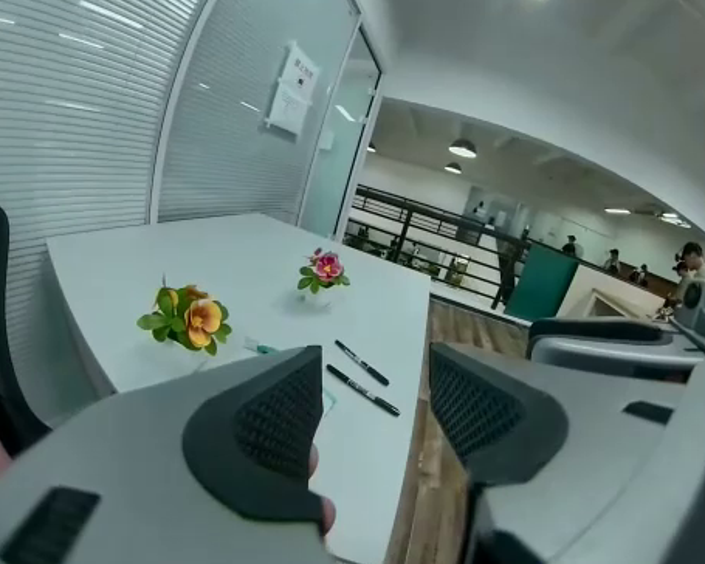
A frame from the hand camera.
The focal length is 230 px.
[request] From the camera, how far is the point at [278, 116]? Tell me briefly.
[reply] Estimated at 41.1 inches.
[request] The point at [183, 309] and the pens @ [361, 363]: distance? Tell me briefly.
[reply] Approximately 12.4 inches.
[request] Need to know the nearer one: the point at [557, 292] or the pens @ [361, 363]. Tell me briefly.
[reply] The pens @ [361, 363] are closer.
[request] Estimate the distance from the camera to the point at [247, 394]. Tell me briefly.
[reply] Close to 2.6 inches.
